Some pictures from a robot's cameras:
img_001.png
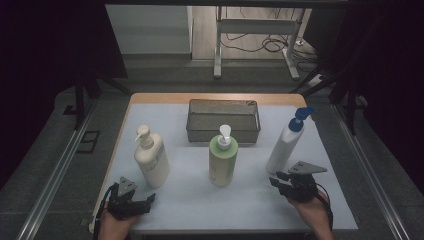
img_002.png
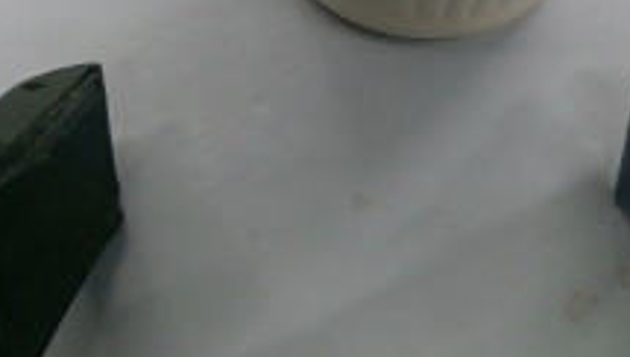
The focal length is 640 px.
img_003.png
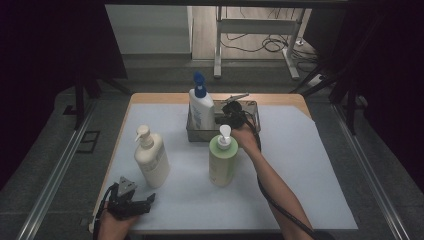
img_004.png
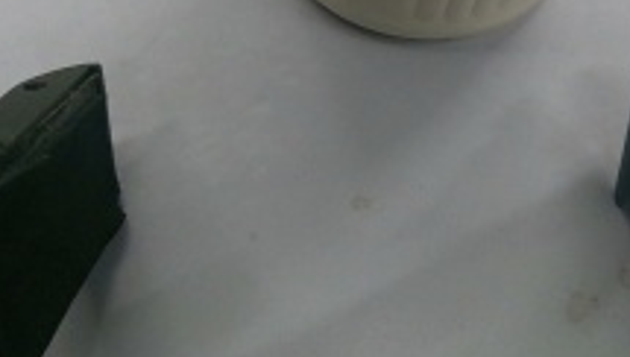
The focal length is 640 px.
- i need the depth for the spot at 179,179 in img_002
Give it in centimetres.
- About 10.5 cm from the camera.
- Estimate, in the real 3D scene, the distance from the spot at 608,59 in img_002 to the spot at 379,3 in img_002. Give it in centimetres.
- ~4.4 cm
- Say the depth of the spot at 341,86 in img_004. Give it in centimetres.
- Estimated at 11.1 cm.
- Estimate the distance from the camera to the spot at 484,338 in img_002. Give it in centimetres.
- 9.7 cm from the camera.
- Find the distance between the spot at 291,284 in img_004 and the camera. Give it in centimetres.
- Somewhere near 9.9 cm.
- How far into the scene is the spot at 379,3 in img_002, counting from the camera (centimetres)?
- 10.5 cm.
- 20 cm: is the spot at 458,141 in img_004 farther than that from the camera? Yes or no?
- no
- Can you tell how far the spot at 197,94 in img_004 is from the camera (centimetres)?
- I'd say 11.0 cm.
